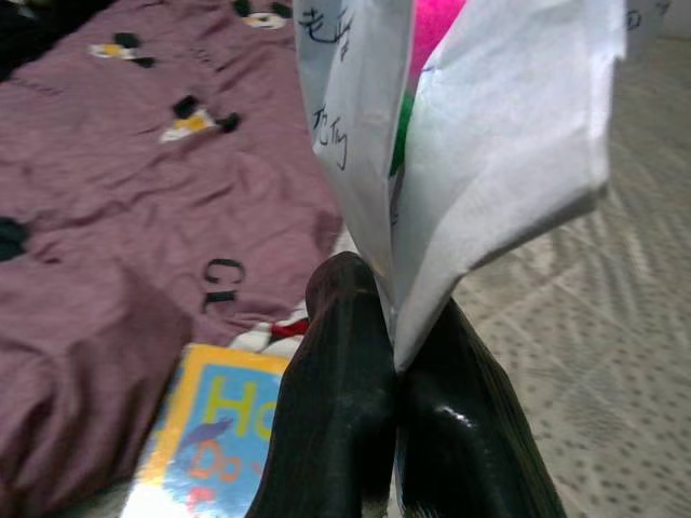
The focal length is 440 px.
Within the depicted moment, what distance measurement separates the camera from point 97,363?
0.31 metres

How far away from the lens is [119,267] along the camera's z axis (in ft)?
1.20

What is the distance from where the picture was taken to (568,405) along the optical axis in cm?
40.6

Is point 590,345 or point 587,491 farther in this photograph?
point 590,345

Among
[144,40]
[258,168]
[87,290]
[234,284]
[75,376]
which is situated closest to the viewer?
[75,376]

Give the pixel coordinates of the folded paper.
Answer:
[475,139]

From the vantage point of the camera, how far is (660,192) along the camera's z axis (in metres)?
0.67

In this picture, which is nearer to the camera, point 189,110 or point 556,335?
point 556,335

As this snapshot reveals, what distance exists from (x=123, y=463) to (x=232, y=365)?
0.344 feet

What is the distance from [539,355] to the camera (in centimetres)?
44.1

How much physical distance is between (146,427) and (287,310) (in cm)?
14.9

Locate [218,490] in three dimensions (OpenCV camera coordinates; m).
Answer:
(-0.092, 0.170, 0.321)

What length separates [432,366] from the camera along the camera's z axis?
0.06 m

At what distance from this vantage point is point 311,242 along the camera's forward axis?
48.1 cm

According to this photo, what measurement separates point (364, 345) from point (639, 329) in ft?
1.72

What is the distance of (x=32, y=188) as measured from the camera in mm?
549

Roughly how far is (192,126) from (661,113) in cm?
87.1

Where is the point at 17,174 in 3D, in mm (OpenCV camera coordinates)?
(-421, -106, 568)
